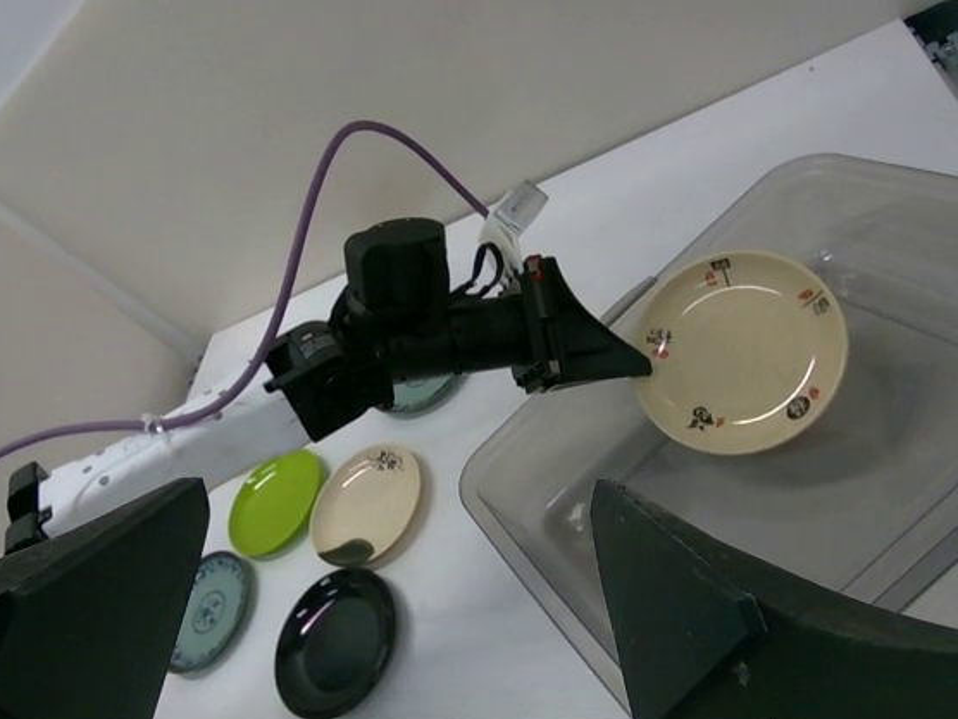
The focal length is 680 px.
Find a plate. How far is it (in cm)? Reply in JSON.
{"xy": [741, 350], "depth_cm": 50.6}
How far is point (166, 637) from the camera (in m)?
0.127
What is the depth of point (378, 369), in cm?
47.8
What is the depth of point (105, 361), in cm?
114.5
